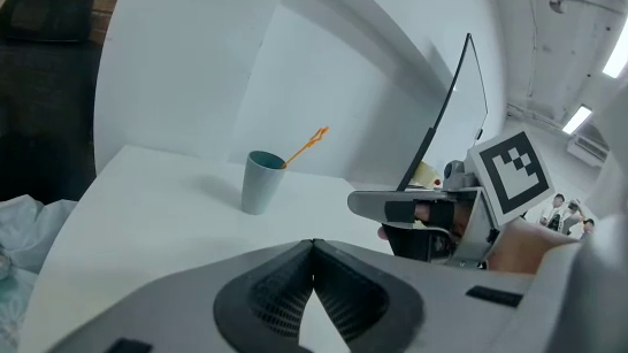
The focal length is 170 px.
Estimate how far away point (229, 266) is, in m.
0.067
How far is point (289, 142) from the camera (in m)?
0.765
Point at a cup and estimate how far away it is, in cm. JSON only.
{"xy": [263, 173], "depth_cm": 29.9}
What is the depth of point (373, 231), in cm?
45.0
